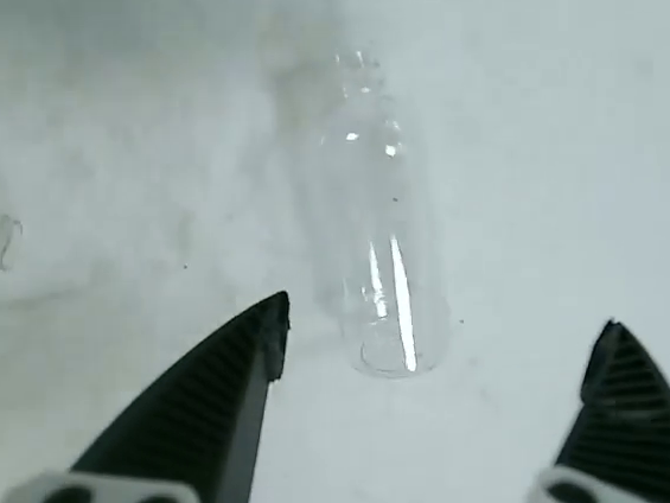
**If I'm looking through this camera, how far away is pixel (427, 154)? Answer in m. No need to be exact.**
0.21 meters

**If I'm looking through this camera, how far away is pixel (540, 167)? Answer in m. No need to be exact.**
0.22 meters

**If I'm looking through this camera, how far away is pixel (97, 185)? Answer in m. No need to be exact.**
0.20 meters

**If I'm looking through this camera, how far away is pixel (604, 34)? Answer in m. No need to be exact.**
0.21 meters

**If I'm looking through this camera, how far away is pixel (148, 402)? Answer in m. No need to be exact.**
0.10 meters

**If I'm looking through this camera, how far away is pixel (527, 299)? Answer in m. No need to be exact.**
0.24 meters

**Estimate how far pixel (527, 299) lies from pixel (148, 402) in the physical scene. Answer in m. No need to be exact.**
0.19 meters

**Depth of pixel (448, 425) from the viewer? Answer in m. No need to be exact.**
0.25 meters

